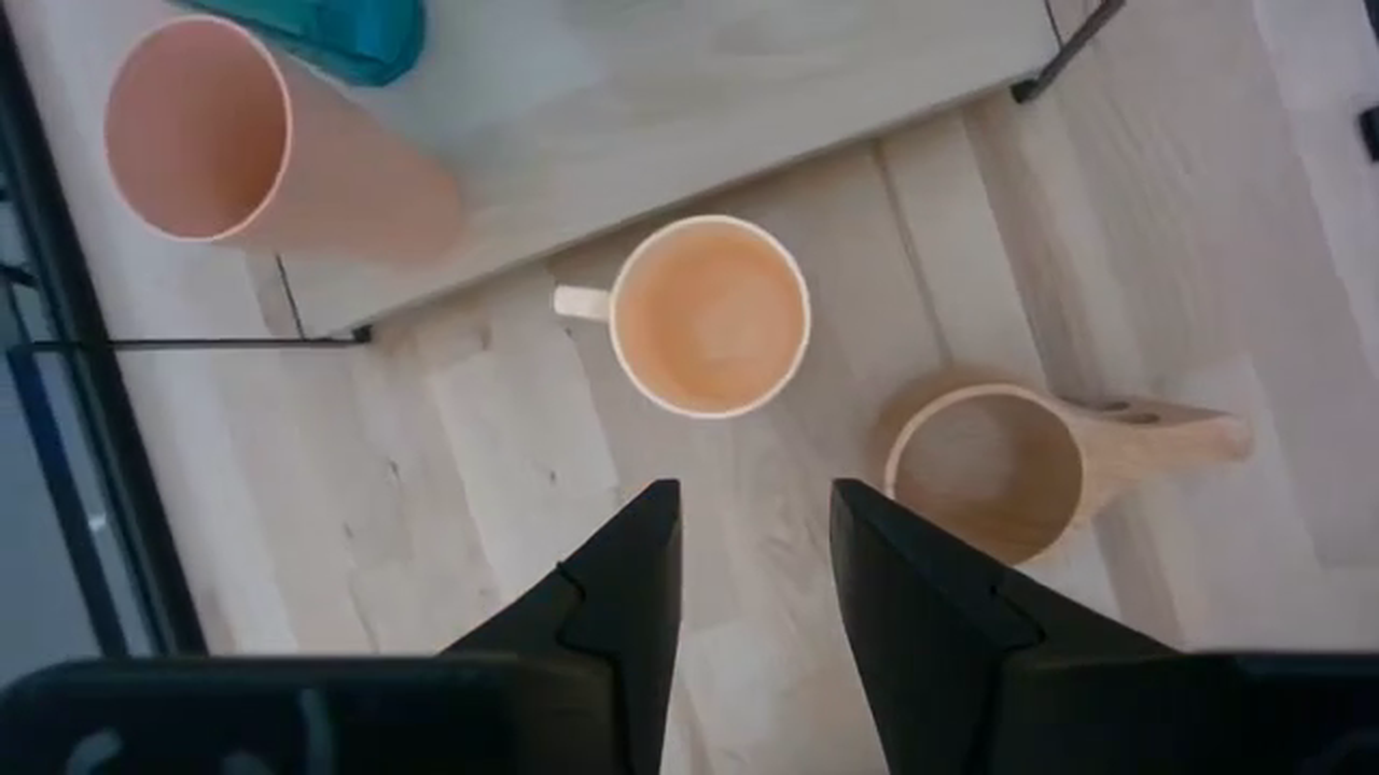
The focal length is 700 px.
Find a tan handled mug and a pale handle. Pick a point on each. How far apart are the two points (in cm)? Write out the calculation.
Tan handled mug: at (1003, 461), depth ≈ 34.9 cm
Pale handle: at (582, 302), depth ≈ 31.4 cm
Gap in the image plane ≈ 21.8 cm
Depth gap = 34.9 - 31.4 = 3.5 cm
Straight-line distance = sqrt(gap in the image plane^2 + depth gap^2) = sqrt(21.8^2 + 3.5^2) = 22.1 cm
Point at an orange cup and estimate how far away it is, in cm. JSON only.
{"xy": [255, 162], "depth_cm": 28.6}
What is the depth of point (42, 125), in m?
0.449
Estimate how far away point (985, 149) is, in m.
0.355
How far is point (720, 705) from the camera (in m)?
0.386
